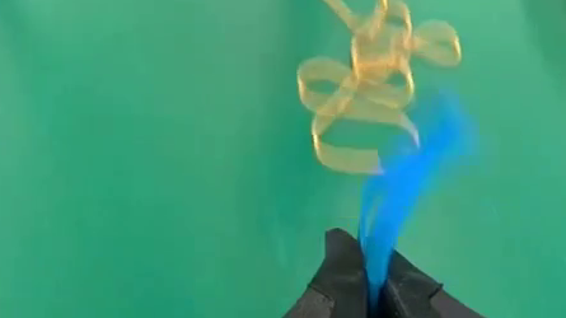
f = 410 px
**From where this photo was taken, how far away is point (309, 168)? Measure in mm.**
221 mm or so.

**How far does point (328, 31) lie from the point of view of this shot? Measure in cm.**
It's about 27 cm away.

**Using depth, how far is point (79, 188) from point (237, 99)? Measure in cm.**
approx 9 cm

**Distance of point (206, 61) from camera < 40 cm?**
yes

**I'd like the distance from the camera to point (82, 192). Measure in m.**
Point (82, 192) sits about 0.21 m away.

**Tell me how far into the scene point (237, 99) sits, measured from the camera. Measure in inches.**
About 10 in.

